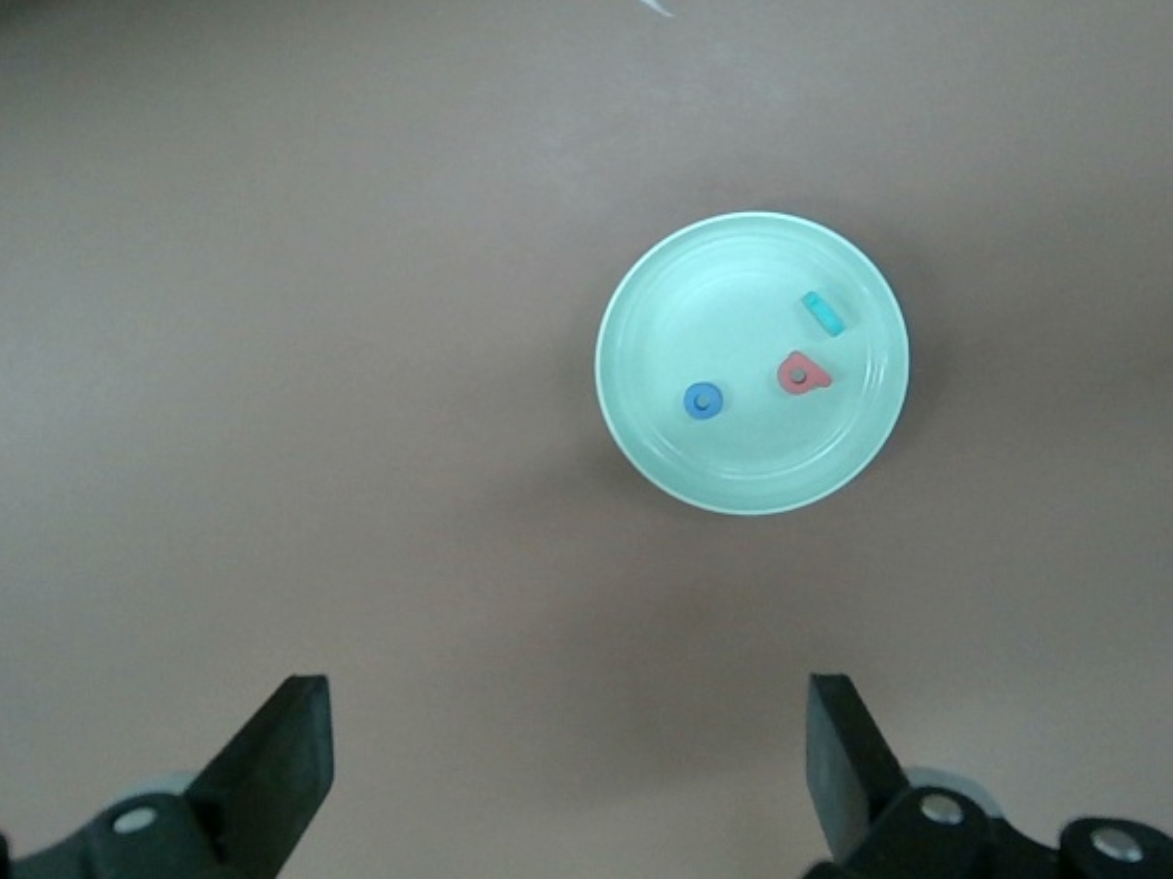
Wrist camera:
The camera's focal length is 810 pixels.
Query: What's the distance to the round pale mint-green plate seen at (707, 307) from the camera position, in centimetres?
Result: 52.5 centimetres.
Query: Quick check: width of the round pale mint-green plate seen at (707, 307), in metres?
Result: 0.195 metres.
